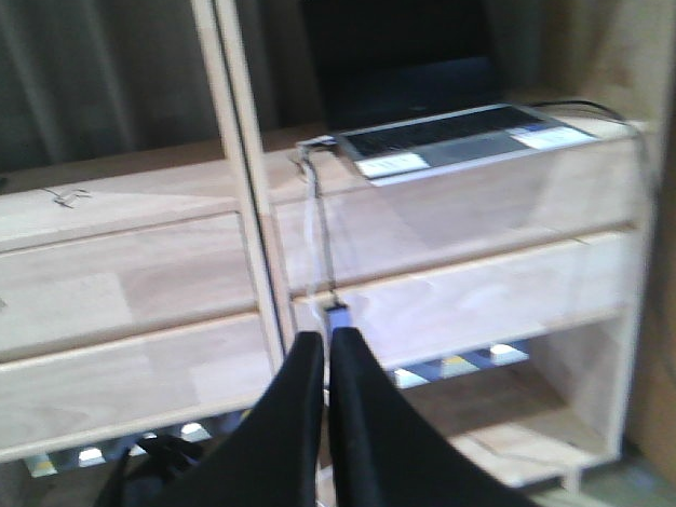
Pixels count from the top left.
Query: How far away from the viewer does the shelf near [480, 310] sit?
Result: 84.2 centimeters, roughly.
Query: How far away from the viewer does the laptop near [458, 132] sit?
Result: 77.5 centimeters, roughly.
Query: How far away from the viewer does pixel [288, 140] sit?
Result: 87.9 centimeters, roughly.
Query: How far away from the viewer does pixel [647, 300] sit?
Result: 105.9 centimeters, roughly.
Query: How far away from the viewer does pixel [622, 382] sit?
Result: 100.9 centimeters, roughly.
